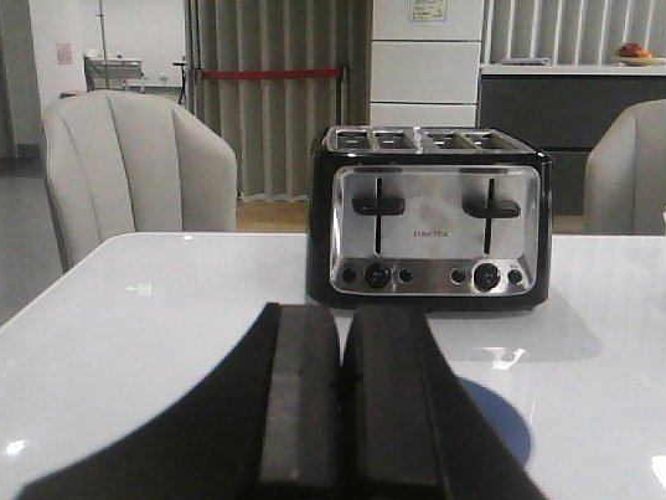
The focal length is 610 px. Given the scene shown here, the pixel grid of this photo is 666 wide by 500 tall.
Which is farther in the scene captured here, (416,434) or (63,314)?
(63,314)

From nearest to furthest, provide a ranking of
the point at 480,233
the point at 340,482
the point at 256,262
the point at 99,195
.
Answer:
1. the point at 340,482
2. the point at 480,233
3. the point at 256,262
4. the point at 99,195

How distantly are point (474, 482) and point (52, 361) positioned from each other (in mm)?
568

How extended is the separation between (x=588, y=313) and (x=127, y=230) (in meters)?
1.274

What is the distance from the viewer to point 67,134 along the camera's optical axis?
1.454m

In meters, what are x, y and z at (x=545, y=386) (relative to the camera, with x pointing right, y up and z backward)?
(0.180, -0.115, -0.525)

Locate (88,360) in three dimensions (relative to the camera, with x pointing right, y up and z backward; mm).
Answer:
(-222, -100, -569)

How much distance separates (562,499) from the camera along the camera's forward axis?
1.309 ft

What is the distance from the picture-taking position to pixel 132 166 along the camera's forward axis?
64.13 inches

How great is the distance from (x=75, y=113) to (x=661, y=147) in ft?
5.131

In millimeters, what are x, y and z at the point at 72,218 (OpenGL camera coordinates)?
(-610, 74, -1443)

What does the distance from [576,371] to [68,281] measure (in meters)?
0.578

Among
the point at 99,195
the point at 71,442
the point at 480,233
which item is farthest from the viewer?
the point at 99,195

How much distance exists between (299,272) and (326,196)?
0.594ft

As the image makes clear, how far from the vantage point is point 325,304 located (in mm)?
658

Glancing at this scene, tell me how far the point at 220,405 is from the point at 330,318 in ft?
0.112

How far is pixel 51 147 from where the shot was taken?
4.595ft

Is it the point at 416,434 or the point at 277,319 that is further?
the point at 277,319

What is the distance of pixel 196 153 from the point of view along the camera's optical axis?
1.661 meters

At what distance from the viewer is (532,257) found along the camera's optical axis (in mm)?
638

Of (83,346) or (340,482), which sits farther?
(83,346)

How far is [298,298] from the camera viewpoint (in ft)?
2.300

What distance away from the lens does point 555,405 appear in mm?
499
